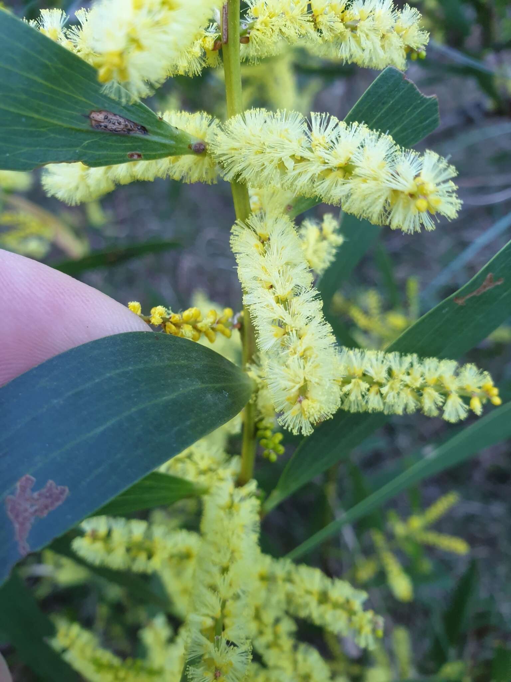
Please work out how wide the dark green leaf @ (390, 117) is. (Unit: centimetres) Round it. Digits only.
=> 1
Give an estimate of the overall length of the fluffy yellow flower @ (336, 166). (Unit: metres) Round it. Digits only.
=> 0.03
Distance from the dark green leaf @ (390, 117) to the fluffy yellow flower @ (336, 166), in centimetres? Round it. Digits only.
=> 2
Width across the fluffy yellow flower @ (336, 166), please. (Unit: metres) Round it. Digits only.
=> 0.01
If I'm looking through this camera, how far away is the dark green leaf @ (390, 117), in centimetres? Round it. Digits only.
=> 9
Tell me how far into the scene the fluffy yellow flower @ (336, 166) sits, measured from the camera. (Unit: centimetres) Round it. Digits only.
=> 7
